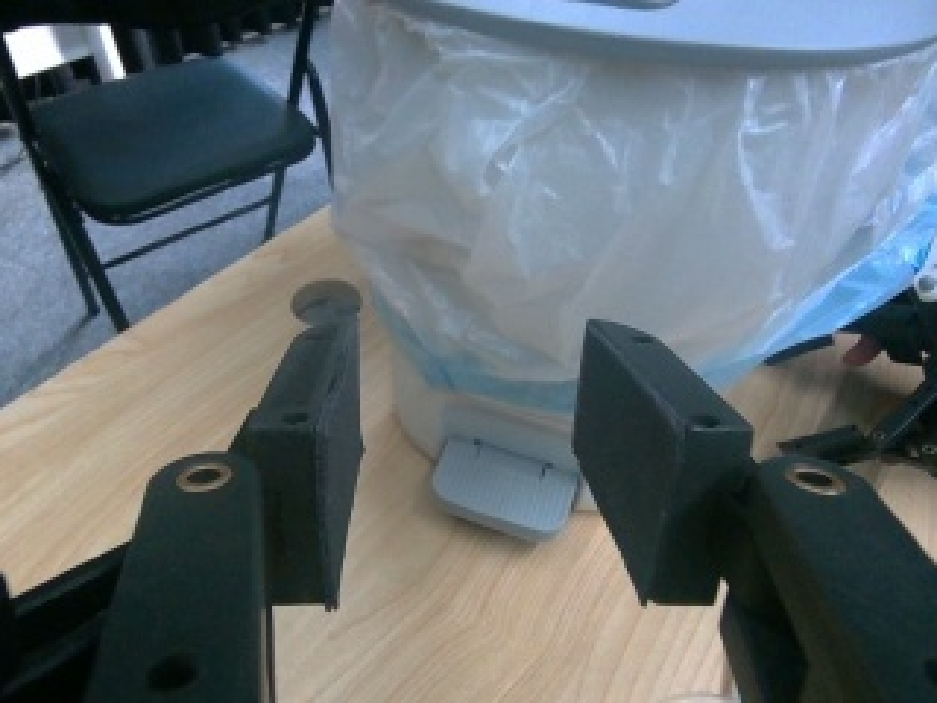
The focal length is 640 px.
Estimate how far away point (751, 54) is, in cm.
14.9
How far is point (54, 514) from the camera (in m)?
0.33
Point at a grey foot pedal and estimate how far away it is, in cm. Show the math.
Pixel: (502, 490)
Endpoints: (436, 468), (569, 512)
Apparent size = √((569 - 436)² + (512 - 468)²) = 140 px
Physical size ≈ 6.7 cm
Distance = focal length · physical size / apparent size = 640 · 6.7 / 140 = 30.6 cm
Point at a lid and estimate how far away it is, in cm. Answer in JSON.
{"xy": [721, 33], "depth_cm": 15.1}
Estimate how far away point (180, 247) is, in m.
1.44
